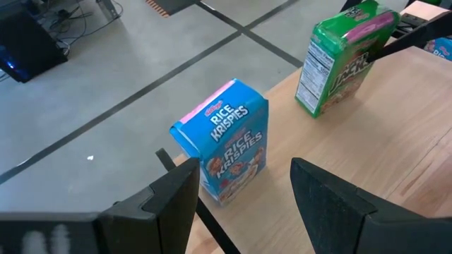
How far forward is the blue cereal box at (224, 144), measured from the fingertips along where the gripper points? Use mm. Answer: 59 mm
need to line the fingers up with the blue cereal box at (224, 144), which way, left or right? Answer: Left
